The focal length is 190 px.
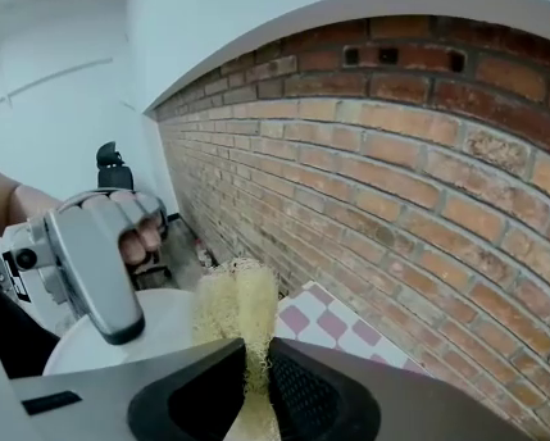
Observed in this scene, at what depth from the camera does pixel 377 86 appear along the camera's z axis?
31.8cm

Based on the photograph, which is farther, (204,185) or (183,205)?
(183,205)

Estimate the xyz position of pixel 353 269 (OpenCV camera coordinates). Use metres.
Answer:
(0.217, 0.132, 0.506)

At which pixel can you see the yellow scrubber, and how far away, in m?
[232,296], 0.103 m

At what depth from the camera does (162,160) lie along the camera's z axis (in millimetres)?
2144

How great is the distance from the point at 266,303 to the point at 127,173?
154.6cm

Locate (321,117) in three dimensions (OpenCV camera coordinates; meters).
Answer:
(0.112, -0.248, 0.441)

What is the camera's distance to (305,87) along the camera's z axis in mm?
440

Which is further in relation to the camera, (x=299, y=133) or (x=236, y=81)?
(x=236, y=81)

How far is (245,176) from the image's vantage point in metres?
0.801

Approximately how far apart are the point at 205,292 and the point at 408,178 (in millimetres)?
395

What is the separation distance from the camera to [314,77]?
1.346 feet

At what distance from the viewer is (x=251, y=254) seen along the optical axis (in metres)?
1.003

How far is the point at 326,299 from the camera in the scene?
0.578m

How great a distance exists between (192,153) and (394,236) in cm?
127.7

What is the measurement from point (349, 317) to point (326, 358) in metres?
0.537

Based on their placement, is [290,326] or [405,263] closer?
[405,263]

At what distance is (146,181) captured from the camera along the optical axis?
7.019 ft
